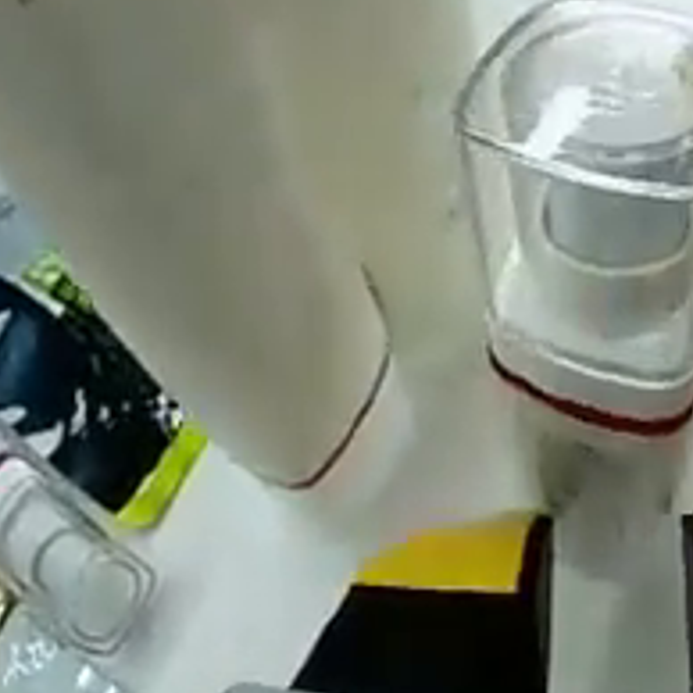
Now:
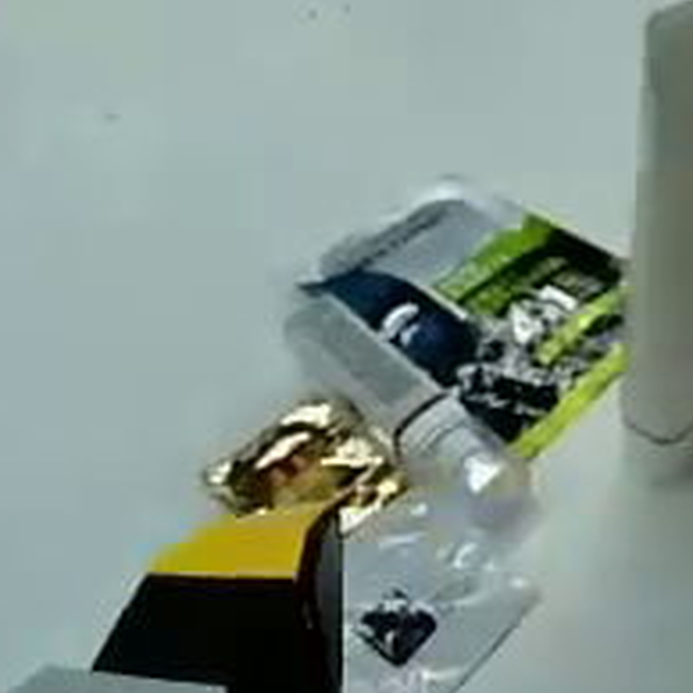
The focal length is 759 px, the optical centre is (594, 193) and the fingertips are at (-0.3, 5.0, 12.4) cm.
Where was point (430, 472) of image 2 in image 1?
[12, 577]
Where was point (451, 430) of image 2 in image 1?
[19, 510]
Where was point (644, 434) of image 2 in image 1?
[276, 482]
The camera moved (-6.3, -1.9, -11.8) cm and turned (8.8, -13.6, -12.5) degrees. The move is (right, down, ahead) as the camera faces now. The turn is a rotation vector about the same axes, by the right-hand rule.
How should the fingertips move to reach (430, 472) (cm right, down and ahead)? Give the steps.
Match in image 1: (12, 577)
Lens distortion: too large to triangulate
Depth by eye ≈ 25.4 cm
Right of the camera ≈ -5.9 cm
Down from the camera ≈ 10.0 cm
From the fingertips = (right, down, depth) - fingertips = (-5.9, 10.0, 25.4) - (-0.3, 5.0, 12.4) = (-5.6, 5.0, 13.0) cm
Between the fingers? no
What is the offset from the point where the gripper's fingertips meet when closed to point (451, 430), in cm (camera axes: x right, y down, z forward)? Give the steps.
Match in image 1: (19, 510)
Lens distortion: too large to triangulate
Depth by eye ≈ 25.9 cm
Right of the camera ≈ -5.1 cm
Down from the camera ≈ 8.5 cm
From the fingertips = (right, down, depth) - fingertips = (-5.1, 8.5, 25.9) - (-0.3, 5.0, 12.4) = (-4.8, 3.5, 13.5) cm
Between the fingers? no
